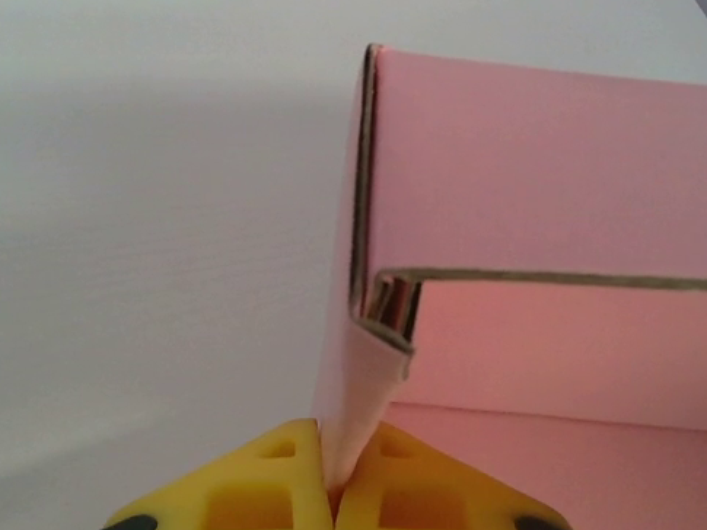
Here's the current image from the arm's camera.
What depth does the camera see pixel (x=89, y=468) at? Maybe 182 mm.
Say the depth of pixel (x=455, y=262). 59 mm.
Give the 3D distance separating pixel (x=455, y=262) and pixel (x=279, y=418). ~174 mm
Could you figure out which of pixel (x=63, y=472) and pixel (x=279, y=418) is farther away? Pixel (x=279, y=418), I'd say.
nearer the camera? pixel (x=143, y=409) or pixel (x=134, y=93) I'd say pixel (x=143, y=409).
